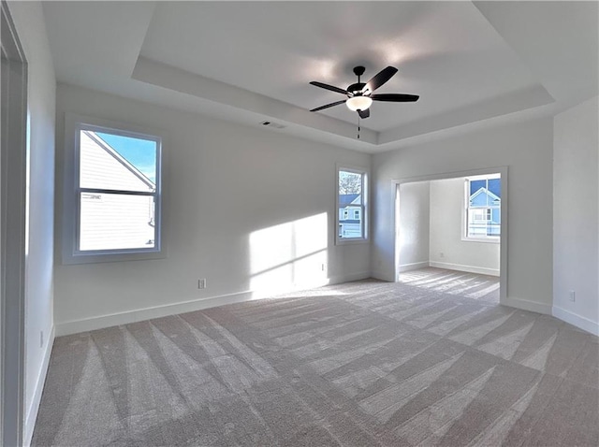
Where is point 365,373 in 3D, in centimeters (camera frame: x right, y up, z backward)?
(54, -123, -240)

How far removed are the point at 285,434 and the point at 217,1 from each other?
3022 mm

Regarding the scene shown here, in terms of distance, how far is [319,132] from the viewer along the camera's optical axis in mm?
4766

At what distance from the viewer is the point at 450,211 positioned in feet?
24.7

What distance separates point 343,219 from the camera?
599cm

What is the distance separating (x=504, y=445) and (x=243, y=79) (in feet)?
12.9

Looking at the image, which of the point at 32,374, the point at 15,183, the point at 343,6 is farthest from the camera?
the point at 343,6

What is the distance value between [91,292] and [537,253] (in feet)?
18.6

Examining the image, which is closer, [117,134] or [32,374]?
[32,374]

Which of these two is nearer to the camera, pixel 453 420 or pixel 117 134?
pixel 453 420

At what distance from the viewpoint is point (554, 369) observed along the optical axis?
246 cm

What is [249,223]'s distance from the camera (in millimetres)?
4516

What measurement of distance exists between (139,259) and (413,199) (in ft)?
20.6

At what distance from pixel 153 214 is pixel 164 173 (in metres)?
0.54

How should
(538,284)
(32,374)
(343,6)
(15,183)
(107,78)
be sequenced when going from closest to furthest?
(15,183) → (32,374) → (343,6) → (107,78) → (538,284)

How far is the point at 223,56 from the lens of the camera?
299 cm

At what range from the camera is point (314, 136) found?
5.03m

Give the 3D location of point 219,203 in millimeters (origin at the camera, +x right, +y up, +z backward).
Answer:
(-1148, 289, -4207)

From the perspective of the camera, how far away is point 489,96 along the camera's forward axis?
3.88 meters

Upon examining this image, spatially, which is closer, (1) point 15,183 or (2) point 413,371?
(1) point 15,183

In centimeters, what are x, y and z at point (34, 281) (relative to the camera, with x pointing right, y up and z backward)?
(-171, -38, -189)

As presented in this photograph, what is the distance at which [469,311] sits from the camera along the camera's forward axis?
13.2 ft

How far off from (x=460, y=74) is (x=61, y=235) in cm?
467
